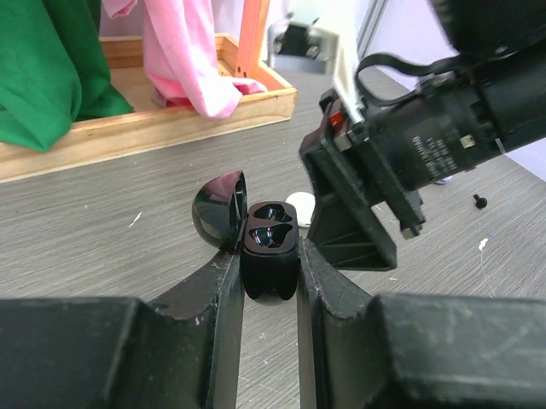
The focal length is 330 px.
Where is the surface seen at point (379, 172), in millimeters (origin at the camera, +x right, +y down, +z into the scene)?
(61, -19, 192)

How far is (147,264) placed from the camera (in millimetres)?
330

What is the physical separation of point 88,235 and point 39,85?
0.152 meters

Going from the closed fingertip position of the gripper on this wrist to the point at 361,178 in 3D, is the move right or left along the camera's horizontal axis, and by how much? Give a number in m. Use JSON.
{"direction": "right", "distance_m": 0.055}

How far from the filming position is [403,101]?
0.659 feet

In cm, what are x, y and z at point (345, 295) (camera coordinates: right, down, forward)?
(1.8, 2.2, 8.3)

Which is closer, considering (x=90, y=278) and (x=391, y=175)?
(x=391, y=175)

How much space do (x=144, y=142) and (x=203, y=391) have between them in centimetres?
41.2

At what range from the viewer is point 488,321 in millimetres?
33

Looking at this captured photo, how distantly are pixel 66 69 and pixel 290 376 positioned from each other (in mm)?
369

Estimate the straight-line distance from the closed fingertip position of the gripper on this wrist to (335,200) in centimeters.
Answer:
7.0

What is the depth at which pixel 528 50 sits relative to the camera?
0.517ft

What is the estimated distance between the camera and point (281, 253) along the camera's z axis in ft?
0.382

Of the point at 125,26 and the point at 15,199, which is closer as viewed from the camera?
the point at 15,199

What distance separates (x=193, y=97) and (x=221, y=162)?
10.5 centimetres

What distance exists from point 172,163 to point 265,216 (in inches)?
13.03

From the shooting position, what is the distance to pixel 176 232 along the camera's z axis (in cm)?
36.4

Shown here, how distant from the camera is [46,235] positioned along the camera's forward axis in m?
0.328

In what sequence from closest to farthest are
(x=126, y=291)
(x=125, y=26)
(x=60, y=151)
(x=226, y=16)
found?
(x=126, y=291), (x=60, y=151), (x=125, y=26), (x=226, y=16)

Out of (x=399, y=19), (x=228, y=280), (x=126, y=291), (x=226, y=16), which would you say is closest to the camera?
(x=228, y=280)

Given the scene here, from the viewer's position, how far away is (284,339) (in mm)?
306

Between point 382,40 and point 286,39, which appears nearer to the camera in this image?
point 286,39

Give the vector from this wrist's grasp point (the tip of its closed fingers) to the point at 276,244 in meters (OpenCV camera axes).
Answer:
(0.004, -0.002, -0.025)

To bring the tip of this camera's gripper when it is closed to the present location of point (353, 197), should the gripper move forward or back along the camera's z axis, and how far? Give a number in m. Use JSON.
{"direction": "forward", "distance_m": 0.043}

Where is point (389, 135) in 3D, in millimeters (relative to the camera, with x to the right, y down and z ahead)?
(68, -42, 195)

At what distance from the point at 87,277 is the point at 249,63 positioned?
42.9cm

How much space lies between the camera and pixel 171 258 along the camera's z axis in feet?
1.116
